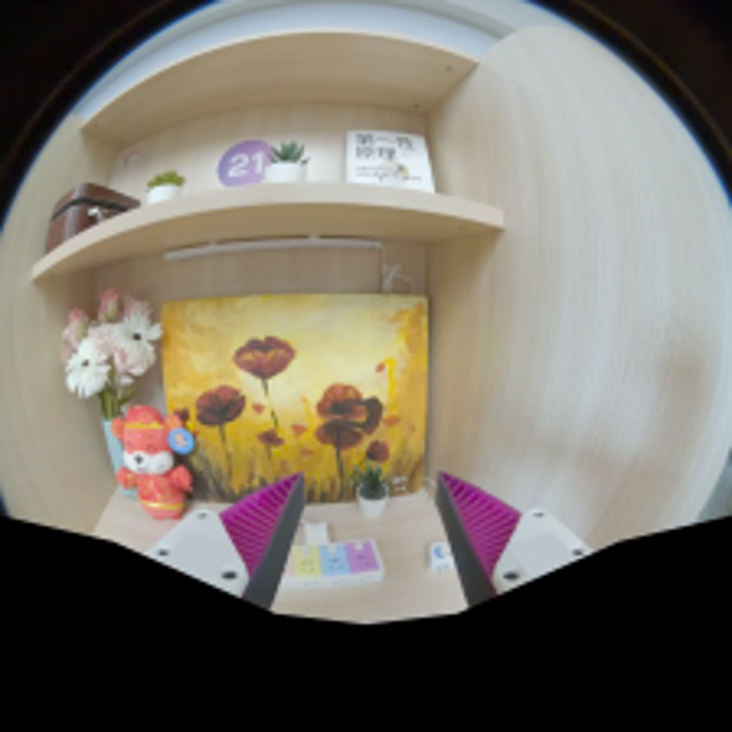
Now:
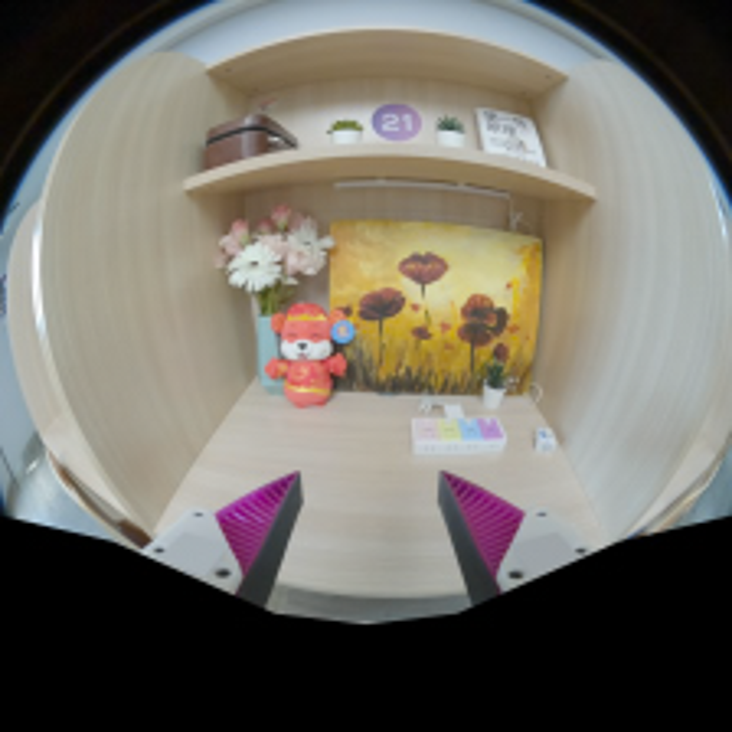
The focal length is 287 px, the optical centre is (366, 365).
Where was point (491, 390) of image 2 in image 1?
[367, 501]
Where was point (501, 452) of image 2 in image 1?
[379, 582]
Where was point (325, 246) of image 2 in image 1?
[151, 338]
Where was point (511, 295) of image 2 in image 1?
[385, 379]
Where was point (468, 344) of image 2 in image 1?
[332, 447]
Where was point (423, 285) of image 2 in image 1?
[264, 380]
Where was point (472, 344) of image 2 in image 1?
[337, 447]
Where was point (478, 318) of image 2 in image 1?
[341, 415]
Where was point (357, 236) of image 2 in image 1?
[188, 322]
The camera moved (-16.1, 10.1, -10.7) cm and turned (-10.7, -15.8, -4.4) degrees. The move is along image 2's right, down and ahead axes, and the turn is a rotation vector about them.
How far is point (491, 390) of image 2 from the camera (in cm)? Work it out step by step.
Same point in image 1: (367, 501)
Lens distortion: too large to triangulate
Estimated depth ≈ 59.7 cm
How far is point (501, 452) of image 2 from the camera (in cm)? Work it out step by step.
Same point in image 1: (379, 582)
Lens distortion: too large to triangulate
Estimated depth ≈ 49.6 cm
